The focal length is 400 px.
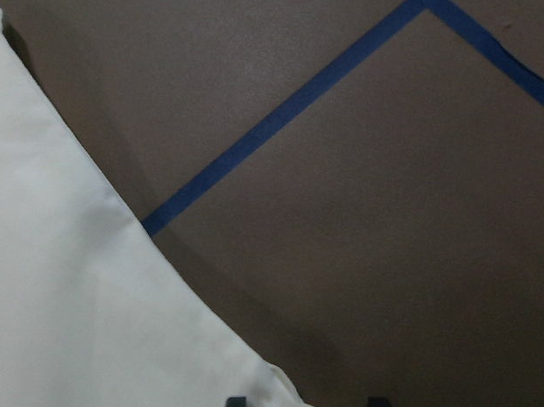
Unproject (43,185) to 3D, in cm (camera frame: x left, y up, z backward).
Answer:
(11.3, 0.9, -20.0)

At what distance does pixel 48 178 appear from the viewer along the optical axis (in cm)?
20.0

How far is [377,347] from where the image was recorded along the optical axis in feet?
0.540

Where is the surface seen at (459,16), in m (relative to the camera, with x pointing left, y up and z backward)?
(-0.087, 0.087, -0.187)

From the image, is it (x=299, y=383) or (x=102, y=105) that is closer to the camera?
(x=299, y=383)

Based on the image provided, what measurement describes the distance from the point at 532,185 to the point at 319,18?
125mm

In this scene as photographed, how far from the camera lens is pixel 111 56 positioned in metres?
0.226

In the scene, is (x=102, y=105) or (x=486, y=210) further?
(x=102, y=105)

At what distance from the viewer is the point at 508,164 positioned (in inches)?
6.63

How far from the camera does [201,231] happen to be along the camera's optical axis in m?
0.192

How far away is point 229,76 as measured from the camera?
207mm

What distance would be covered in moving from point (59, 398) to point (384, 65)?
0.689 ft

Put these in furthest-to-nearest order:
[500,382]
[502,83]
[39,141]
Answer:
[39,141], [502,83], [500,382]

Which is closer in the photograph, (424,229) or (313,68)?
(424,229)

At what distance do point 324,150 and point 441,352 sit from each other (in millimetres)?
98

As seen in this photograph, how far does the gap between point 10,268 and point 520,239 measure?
0.748ft

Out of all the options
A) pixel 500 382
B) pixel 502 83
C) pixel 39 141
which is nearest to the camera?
pixel 500 382

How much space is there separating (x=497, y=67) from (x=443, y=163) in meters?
0.050

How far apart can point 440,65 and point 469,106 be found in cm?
2.4

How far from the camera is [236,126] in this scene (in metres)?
0.200

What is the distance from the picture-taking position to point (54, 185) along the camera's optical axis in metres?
0.198

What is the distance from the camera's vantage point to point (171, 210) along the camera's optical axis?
0.649 feet

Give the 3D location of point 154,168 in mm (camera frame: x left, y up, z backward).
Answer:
(59, 18, -205)
